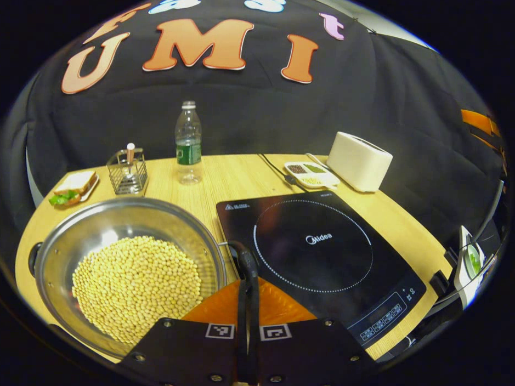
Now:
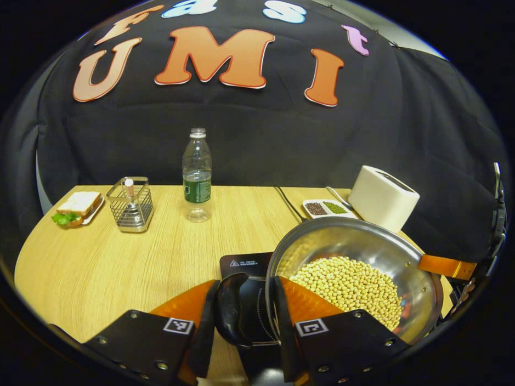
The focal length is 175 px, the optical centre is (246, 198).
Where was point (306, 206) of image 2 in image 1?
[288, 167]
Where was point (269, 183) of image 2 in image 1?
[252, 151]
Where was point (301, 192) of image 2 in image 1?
[283, 157]
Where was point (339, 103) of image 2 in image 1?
[314, 80]
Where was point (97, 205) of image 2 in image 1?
[93, 182]
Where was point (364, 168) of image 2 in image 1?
[339, 133]
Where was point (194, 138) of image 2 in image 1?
[185, 109]
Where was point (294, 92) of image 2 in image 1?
[272, 72]
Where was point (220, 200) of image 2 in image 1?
[209, 166]
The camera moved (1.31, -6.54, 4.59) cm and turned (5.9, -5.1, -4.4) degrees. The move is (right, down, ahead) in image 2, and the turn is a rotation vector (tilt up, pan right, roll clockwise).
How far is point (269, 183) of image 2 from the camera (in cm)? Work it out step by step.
Match in image 1: (252, 151)
Lens distortion: too large to triangulate
Depth by eye ≈ 71.0 cm
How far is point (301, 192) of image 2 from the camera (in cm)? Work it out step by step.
Match in image 1: (283, 157)
Lens distortion: too large to triangulate
Depth by eye ≈ 59.5 cm
